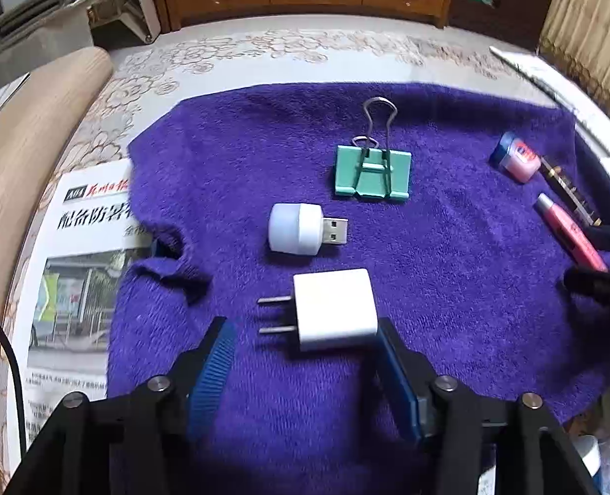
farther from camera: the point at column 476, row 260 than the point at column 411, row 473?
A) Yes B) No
A
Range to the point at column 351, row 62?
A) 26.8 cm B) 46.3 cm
A
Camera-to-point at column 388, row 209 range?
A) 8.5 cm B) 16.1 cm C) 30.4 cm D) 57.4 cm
B
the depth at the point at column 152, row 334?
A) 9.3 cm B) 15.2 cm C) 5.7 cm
A
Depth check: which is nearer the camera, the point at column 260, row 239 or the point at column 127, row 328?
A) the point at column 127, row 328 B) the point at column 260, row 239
A
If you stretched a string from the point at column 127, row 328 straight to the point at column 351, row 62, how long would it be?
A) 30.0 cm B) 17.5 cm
A
